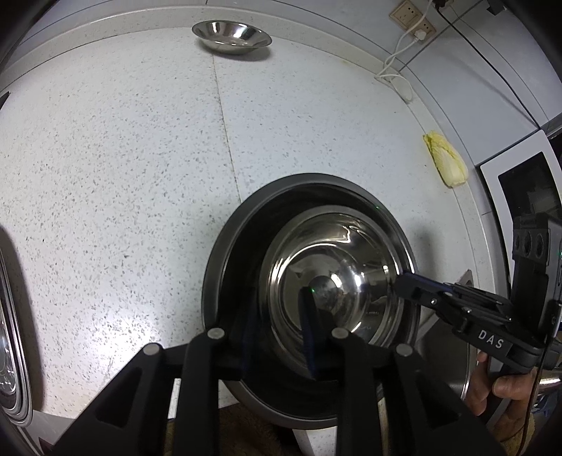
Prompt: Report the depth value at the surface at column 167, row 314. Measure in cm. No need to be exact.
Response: ~13 cm

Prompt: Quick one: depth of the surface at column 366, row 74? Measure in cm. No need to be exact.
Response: ~40 cm

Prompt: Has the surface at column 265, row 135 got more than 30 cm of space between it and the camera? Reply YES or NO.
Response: NO

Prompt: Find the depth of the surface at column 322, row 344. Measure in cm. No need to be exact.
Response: ~7 cm

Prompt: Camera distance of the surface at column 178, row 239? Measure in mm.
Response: ~148 mm

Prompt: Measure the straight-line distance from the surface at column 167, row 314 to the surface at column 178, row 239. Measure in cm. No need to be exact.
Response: ~6 cm

